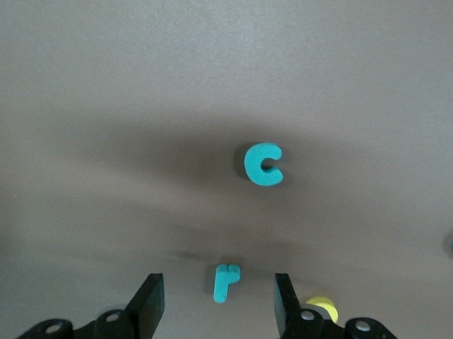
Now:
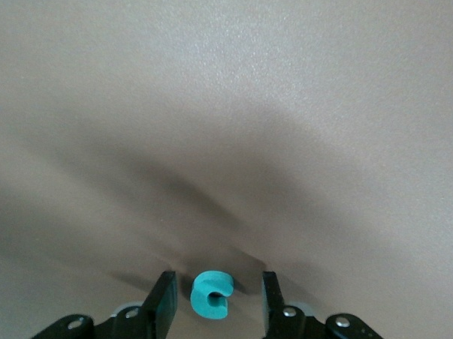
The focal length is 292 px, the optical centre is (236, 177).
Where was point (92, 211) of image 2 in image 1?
[139, 121]
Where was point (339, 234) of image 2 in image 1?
[360, 73]
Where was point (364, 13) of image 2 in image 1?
out of view
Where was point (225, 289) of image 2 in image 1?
[274, 153]
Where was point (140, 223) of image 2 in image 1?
[183, 118]
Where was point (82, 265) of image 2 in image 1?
[145, 175]
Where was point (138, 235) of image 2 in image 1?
[184, 130]
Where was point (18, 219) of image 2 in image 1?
[80, 149]
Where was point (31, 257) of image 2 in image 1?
[102, 181]
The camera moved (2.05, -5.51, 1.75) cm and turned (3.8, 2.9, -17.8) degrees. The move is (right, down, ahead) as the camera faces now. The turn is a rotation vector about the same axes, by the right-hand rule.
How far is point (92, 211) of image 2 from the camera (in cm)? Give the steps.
Same point in image 1: (139, 121)
Lens distortion: small
With the camera's turn undone = (139, 121) rotated by (-3.8, -2.9, 17.8) degrees = (143, 111)
Parallax in y = 111 - 211 = -100 px
Pixels from centre = 111 - 177 = -66 px
Depth = (focal length · move down - pixels from centre · move ahead) / parallax = (292 · (-5.51) - (-66) · 1.75) / (-100) = (-1608.92 - (-115.5)) / (-100) = -1493.42 / (-100) = 14.9 cm
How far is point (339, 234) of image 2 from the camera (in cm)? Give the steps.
Same point in image 1: (360, 73)
Lens distortion: small
With the camera's turn undone = (360, 73) rotated by (-3.8, -2.9, 17.8) degrees = (363, 135)
Parallax in y = 135 - 234 = -99 px
Pixels from centre = 135 - 177 = -42 px
Depth = (focal length · move down - pixels from centre · move ahead) / parallax = (292 · (-5.51) - (-42) · 1.75) / (-99) = (-1608.92 - (-73.5)) / (-99) = -1535.42 / (-99) = 15.5 cm
